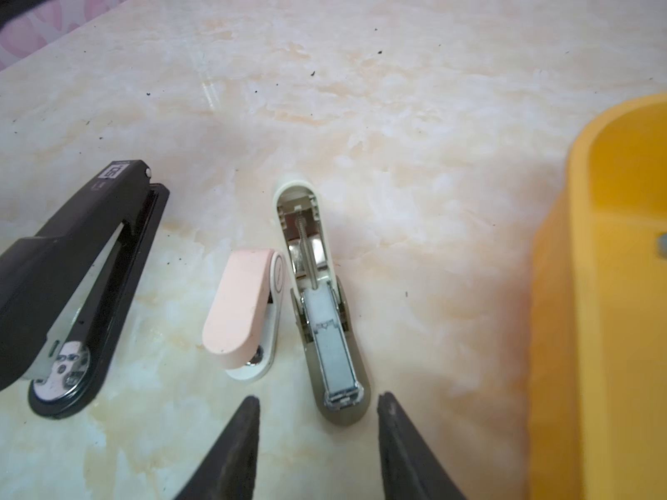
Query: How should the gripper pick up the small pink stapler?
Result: Close the fingers gently across its narrow sides, taking care not to bump the staplers on either side.
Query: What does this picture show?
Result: It shows three staplers on a pale marbled surface next to a yellow container, with dark gripper fingers at the bottom edge.
Query: Moving forward 10 centimetres along where it's aimed, does the hand stay short of the open grey stapler at column 322, row 303? Reply YES or NO.
Result: NO
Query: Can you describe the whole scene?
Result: A black stapler, a small pink and white stapler and an opened grey-green stapler lie on a cream, marble-patterned surface. Part of a yellow plastic container fills the right side. The two dark fingers of a gripper reach in from the bottom.
